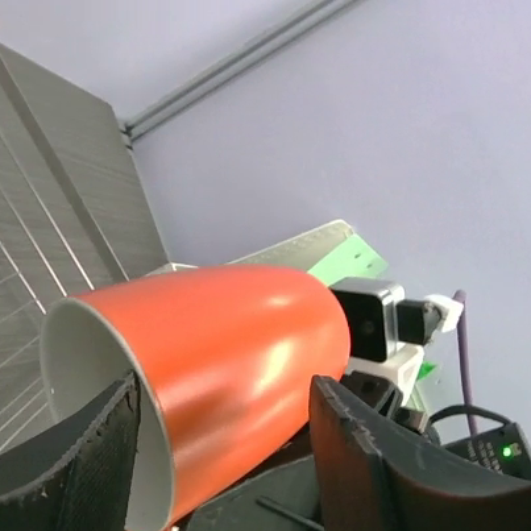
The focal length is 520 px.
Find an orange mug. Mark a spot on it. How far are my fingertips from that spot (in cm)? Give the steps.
Where the fingertips would meet: pixel (229, 382), depth ≈ 14.9 cm
Orange mug: pixel (227, 343), depth ≈ 16.3 cm
Forward = object depth − fingertip depth = 16.3 − 14.9 = 1.4 cm
Right of the fingertips ≈ -0.1 cm
Down from the fingertips ≈ -1.1 cm
Distance = √(forward² + right² + down²) = √(1.4² + (-0.1)² + (-1.1)²) = 1.8 cm
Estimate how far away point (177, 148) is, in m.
0.91
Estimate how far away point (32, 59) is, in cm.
69.8
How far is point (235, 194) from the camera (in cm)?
87.1
